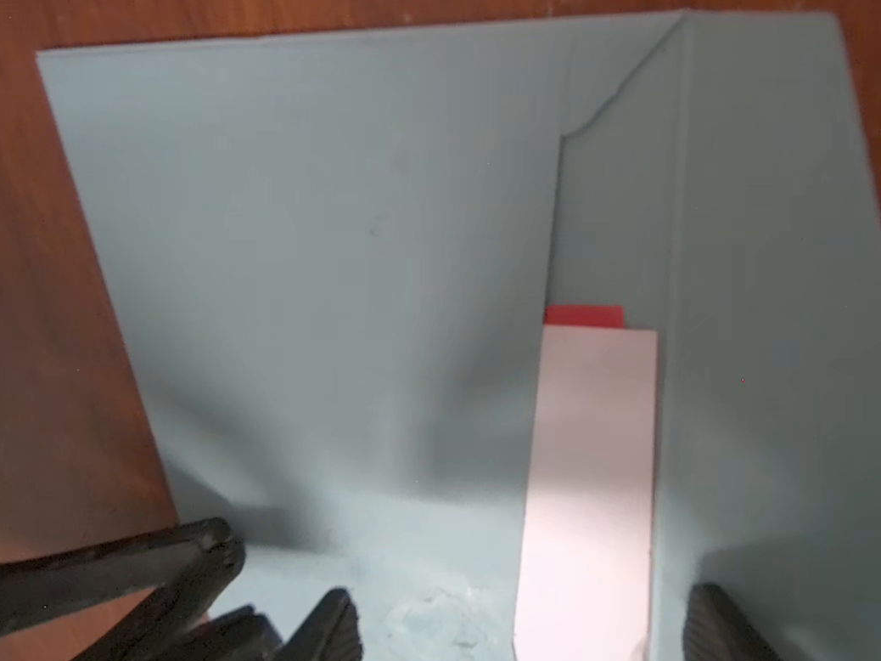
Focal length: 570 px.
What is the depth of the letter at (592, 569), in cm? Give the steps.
True span ≈ 2.5 cm
Endpoints: (520, 567), (650, 571)
Span in the image = √((650 - 520)² + (571 - 567)²) = 130 px
Distance = focal length · true span / span in the image = 570 · 2.5 / 130 = 11.0 cm
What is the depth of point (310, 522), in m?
0.125
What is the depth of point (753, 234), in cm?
8.2
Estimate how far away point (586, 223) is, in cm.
8.7
